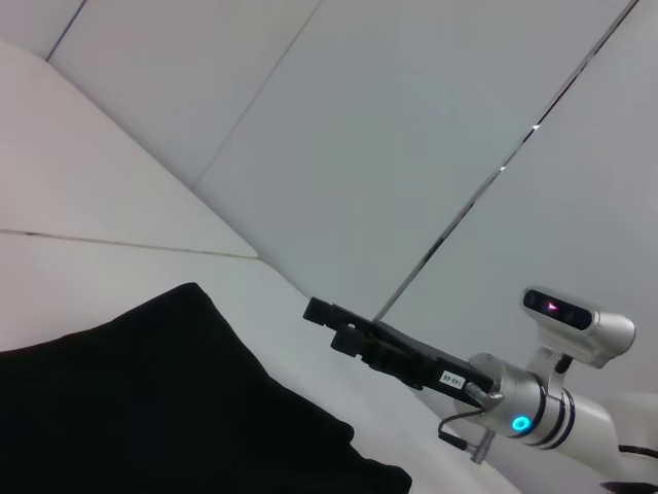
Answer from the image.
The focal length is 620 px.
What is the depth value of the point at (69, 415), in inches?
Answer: The point at (69, 415) sits about 14.4 in away.
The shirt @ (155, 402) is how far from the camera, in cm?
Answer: It's 42.9 cm away.
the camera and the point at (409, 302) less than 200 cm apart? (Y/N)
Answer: Y
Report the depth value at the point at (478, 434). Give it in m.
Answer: Maybe 0.875 m.
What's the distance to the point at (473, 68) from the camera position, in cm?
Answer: It's about 88.3 cm away.
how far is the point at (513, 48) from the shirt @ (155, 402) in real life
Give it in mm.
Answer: Just about 689 mm.
